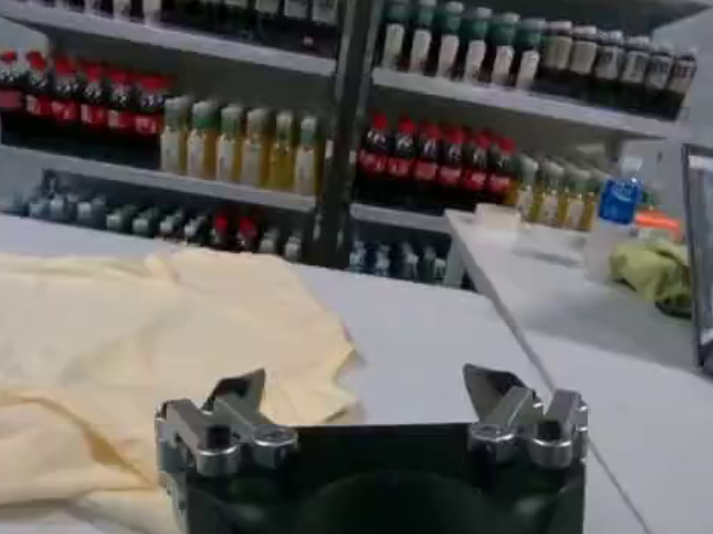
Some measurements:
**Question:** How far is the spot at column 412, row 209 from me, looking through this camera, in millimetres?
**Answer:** About 1419 mm.

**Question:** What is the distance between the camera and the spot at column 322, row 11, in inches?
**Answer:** Its depth is about 52 in.

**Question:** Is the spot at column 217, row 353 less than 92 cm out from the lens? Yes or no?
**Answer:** Yes.

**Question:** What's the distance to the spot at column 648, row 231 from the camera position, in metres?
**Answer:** Maybe 1.01 m.

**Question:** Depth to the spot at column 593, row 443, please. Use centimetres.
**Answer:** About 39 cm from the camera.

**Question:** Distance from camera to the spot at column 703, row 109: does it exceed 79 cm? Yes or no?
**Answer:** Yes.

